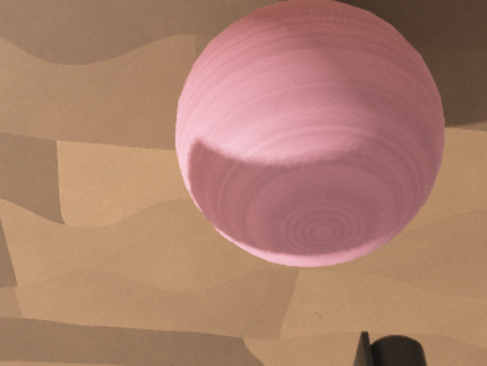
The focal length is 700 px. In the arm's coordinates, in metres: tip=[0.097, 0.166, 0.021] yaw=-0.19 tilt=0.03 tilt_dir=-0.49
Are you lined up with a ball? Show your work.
Ball: at (309, 133)
Going straight down, the gripper lands at: (178, 88)
Offset right in the picture ≈ 0.025 m
Offset up in the picture ≈ 0.028 m (measured parallel to the ground, though from here the point appears below the landing spot)
Picture right, in the arm's axes = (cos(yaw), sin(yaw)) = (cos(-0.19), sin(-0.19)) = (0.982, -0.189)
Picture up, in the arm's axes = (-sin(yaw), cos(yaw)) = (0.189, 0.982)
Move = offset right · picture right + offset up · picture up = 0.025 · (0.982, -0.189) + 0.028 · (0.189, 0.982) = (0.030, 0.023) m
Goal = tip + move = (0.097, 0.166) + (0.030, 0.023) = (0.127, 0.189) m
Length of the move = √(0.030² + 0.023²) = 0.038 m
Lined up (within 0.02 m)? 0.038 ≥ 0.02, so no
